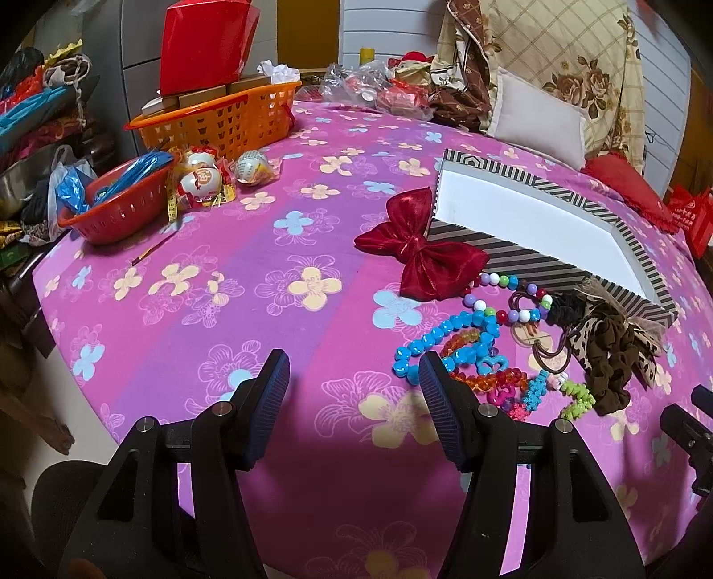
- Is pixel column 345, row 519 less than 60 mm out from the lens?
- No.
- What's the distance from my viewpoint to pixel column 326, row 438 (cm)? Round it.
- 13 cm.
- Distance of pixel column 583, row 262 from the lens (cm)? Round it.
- 24 cm.
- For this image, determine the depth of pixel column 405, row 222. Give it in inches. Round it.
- 9 in.
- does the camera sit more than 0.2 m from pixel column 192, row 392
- No.
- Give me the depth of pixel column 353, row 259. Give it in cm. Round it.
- 22 cm.
